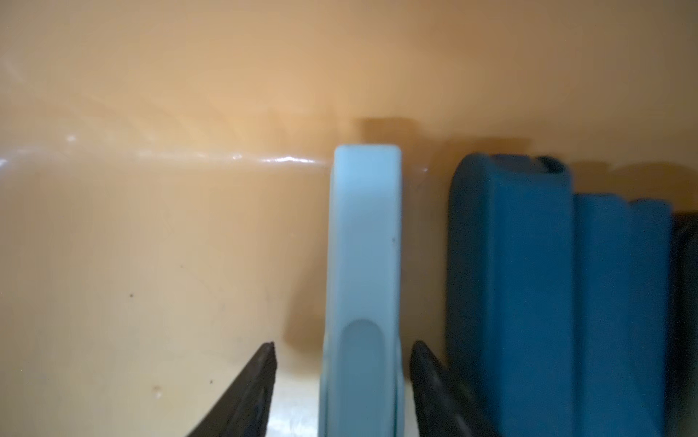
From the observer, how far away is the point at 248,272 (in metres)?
0.107

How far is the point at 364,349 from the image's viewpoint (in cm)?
7.2

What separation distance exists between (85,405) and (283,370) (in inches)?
3.69

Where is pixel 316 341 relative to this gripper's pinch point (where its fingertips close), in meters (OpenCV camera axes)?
(-0.012, -0.001, 0.010)

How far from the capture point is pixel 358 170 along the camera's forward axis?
0.236 feet

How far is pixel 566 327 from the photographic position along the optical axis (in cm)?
7.1

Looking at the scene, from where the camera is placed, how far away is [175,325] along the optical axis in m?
0.109

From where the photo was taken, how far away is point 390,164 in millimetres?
71

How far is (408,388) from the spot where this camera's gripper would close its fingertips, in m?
0.032

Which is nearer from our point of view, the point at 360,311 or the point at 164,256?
the point at 360,311

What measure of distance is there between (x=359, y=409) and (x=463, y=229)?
0.064m

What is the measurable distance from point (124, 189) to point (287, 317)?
90mm

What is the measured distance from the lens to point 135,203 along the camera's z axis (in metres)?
0.109

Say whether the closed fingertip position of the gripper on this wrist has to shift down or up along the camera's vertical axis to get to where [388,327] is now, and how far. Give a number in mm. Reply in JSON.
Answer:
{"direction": "up", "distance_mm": 20}

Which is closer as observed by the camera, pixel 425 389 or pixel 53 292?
pixel 425 389

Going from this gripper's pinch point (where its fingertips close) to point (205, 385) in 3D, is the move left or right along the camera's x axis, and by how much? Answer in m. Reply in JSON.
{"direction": "left", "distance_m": 0.062}

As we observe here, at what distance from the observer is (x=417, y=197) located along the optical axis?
0.336 ft

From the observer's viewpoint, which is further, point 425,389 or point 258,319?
point 258,319

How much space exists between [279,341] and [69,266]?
10.2 cm

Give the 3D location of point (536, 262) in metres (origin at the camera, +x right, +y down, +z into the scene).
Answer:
(0.057, 0.013, 0.072)

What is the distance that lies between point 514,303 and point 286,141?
0.313 ft

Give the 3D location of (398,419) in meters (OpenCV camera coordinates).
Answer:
(0.016, 0.056, 0.073)

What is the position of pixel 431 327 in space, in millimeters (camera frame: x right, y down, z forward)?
(36, 43, 101)

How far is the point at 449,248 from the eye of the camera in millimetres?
98

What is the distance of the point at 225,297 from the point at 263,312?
0.059 feet
